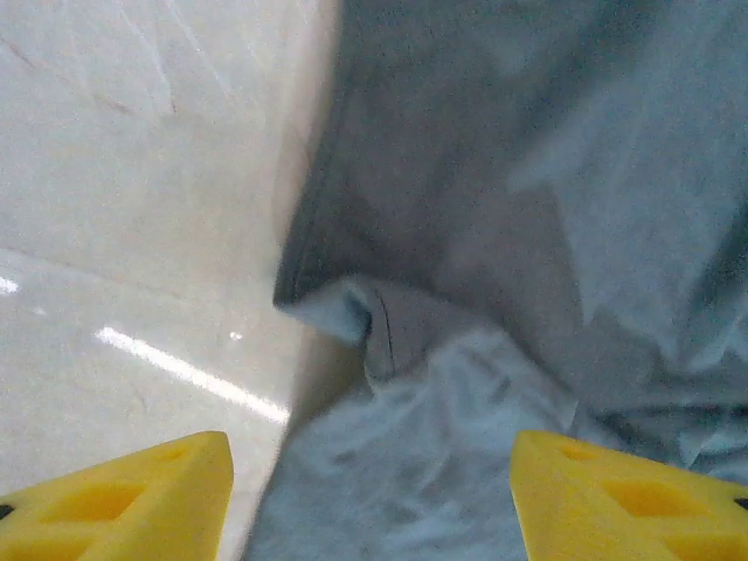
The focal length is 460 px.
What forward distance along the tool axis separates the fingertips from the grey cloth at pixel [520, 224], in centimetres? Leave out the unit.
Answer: 9.3
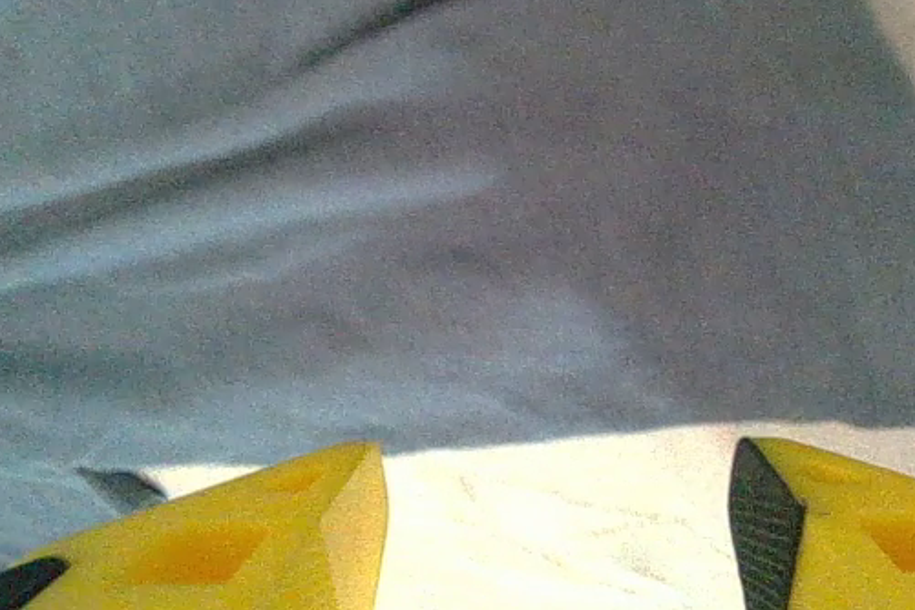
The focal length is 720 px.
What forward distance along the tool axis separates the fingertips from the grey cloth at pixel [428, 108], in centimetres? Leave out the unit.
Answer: 8.6
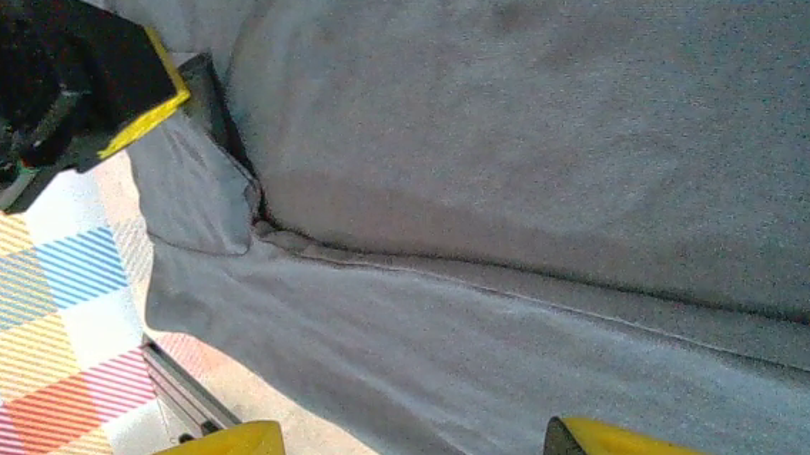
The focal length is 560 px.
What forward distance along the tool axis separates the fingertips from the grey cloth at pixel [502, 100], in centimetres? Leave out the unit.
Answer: 11.4
